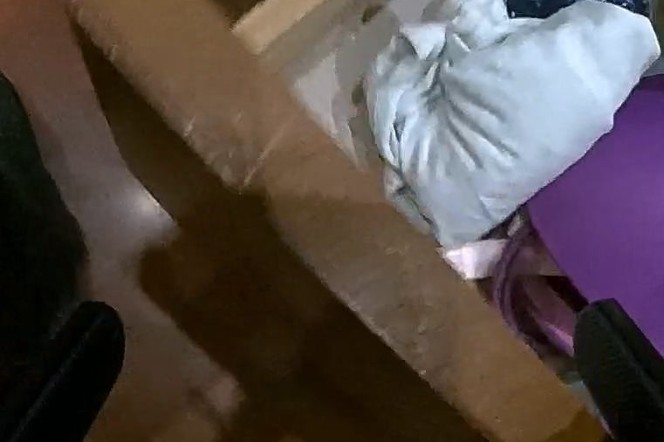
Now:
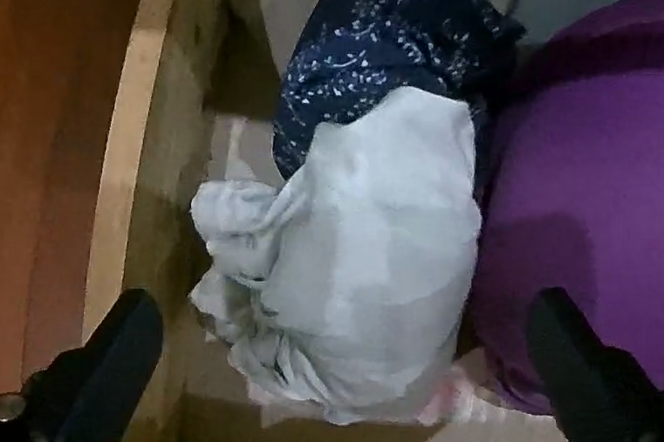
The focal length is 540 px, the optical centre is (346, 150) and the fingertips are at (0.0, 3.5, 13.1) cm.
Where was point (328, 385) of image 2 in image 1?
[432, 154]
